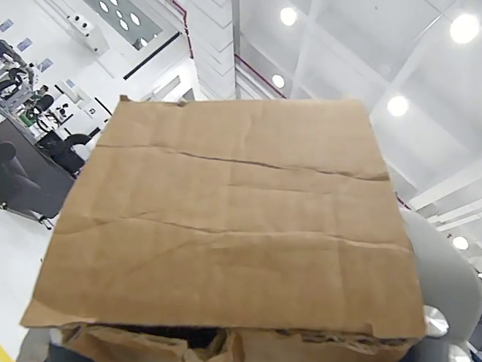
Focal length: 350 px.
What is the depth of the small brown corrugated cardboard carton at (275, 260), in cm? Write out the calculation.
Actual size ≈ 8.2 cm
Edge pixels: (44, 258), (413, 262)
Size in pixels = √((413 - 44)² + (262 - 258)²) = 369 px
Distance from the camera = focal length × actual size / size in pixels = 350 × 8.2 / 369 = 7.8 cm
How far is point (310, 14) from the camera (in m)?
4.514
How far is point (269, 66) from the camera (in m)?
6.107
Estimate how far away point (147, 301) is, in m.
0.073
